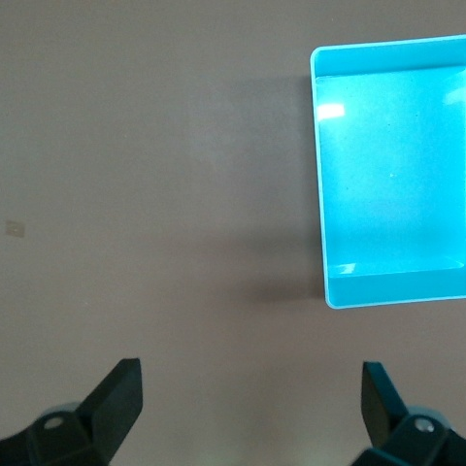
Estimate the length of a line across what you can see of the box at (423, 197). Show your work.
True span ~ 31.8 cm
Endpoints: (413, 41), (430, 300)
Apparent span = sqrt((430 - 413)**2 + (300 - 41)**2) = 260 px
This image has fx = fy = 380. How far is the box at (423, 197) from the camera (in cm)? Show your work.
Distance from the camera = focal length * true span / apparent span = 380 * 31.8 / 260 = 46.5 cm
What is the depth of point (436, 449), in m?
0.095
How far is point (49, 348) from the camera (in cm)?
60.2
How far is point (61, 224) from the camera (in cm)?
56.7
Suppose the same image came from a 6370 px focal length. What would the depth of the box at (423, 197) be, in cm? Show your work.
Distance from the camera = focal length * true span / apparent span = 6370 * 31.8 / 260 = 779.1 cm
